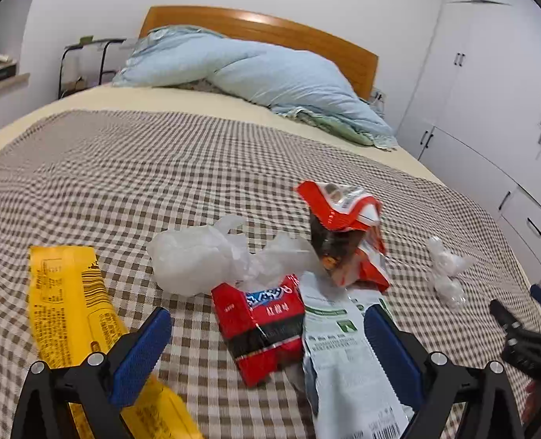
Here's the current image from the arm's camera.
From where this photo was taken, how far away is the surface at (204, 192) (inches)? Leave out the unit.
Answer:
11.4
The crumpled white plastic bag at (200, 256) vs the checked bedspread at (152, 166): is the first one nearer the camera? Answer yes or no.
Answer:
Yes
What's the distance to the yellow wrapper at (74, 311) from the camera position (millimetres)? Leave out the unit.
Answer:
102
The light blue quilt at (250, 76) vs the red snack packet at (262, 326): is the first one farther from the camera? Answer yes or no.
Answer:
Yes
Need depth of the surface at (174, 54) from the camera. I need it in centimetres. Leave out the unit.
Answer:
95.8
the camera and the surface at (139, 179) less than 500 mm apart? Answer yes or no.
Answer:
Yes
